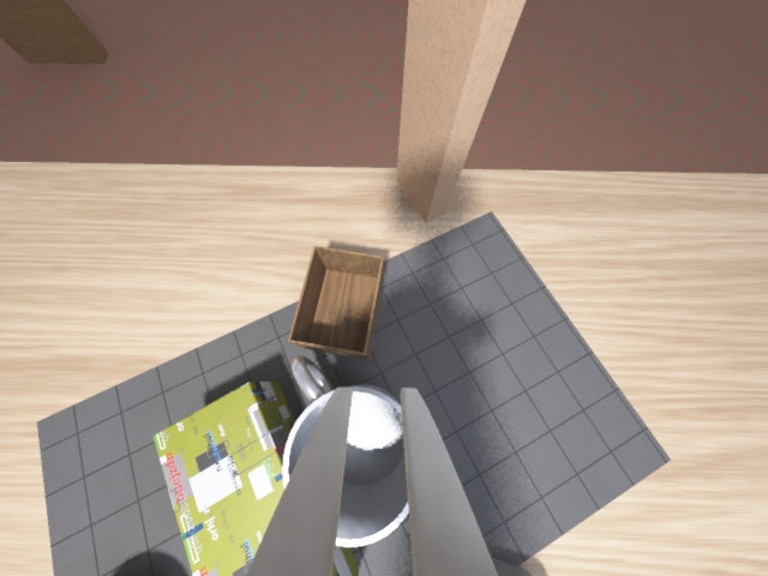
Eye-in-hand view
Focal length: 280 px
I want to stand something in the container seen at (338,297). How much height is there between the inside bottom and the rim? 0.048 m
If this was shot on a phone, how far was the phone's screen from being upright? 72°
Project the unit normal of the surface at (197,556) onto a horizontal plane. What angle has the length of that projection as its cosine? 90°
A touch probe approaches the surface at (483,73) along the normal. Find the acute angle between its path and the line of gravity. 90°
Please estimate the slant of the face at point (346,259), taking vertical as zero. 0°
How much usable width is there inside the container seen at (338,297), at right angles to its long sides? 0.056 m
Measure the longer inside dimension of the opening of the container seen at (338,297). 0.077 m
